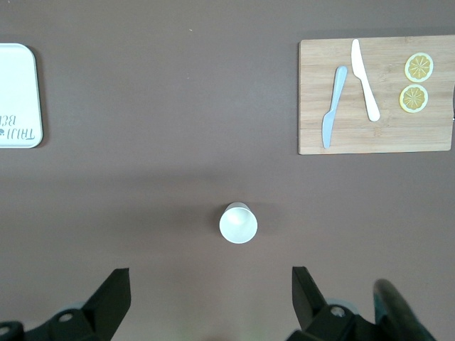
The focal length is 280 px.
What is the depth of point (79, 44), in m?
0.583
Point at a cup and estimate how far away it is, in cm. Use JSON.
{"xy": [237, 222], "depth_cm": 57.9}
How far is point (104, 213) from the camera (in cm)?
63.9
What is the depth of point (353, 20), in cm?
57.0
